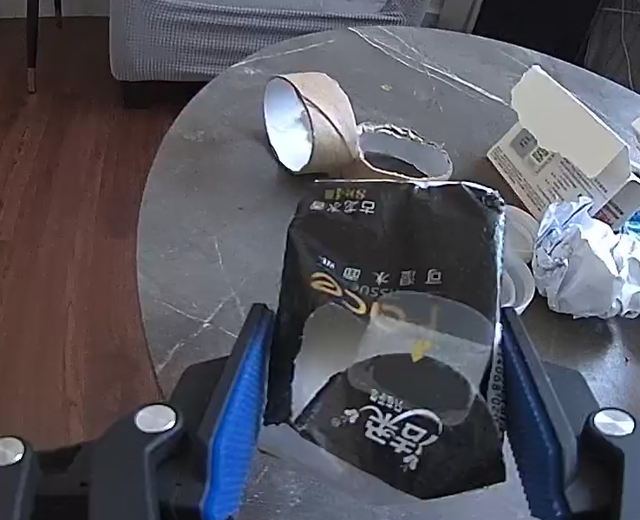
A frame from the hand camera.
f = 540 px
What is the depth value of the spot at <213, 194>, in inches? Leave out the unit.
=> 8.8
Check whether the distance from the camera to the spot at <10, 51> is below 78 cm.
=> No
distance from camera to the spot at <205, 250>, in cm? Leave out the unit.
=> 20.0
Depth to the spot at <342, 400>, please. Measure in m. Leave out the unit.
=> 0.099
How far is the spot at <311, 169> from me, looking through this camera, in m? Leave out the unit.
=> 0.224
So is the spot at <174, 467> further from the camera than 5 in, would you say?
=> No
